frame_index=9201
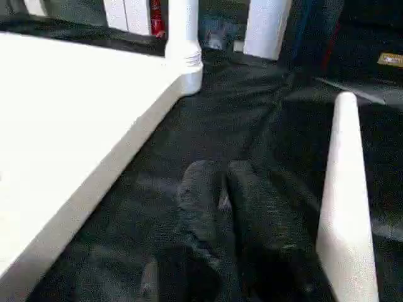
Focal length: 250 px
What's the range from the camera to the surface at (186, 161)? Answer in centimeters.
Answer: 24.5 centimeters or so.
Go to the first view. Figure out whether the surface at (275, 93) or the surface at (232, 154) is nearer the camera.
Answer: The surface at (232, 154) is in front.
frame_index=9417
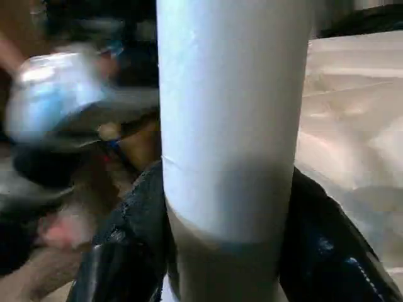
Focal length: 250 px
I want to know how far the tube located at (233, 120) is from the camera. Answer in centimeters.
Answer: Roughly 6.2 centimeters from the viewpoint.
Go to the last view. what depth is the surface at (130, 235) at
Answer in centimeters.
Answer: Approximately 6.4 centimeters.
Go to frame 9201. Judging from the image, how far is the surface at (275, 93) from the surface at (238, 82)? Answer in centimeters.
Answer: The distance is about 6.0 centimeters.
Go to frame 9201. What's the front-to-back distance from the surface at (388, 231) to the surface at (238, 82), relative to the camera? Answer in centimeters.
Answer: The surface at (238, 82) is farther by 18.3 centimeters.
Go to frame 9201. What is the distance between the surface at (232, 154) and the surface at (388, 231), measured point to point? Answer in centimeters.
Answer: Around 14.8 centimeters.
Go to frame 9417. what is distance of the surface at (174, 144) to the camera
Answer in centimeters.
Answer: I'd estimate 7.1 centimeters.
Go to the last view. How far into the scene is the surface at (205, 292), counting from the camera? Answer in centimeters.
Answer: The depth is 8.0 centimeters.
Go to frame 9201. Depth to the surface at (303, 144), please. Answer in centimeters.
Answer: Maybe 27.6 centimeters.
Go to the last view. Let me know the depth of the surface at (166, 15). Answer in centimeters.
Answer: Roughly 6.3 centimeters from the viewpoint.
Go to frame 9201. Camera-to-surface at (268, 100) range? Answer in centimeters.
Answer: The depth is 34.6 centimeters.
